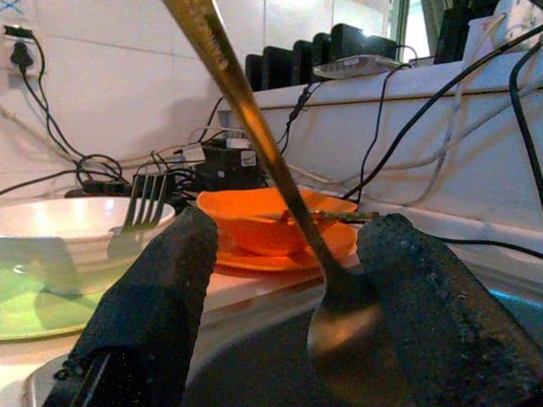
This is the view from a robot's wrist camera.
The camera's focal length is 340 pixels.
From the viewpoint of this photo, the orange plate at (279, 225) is 337 millimeters away.
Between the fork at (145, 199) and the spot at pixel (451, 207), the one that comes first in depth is the fork at (145, 199).
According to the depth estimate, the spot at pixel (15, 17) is 633 millimeters from the camera.
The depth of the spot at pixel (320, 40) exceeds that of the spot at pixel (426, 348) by 617 millimeters.
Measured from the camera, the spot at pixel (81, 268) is 264 millimeters away.
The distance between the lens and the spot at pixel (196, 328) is 78 millimeters.
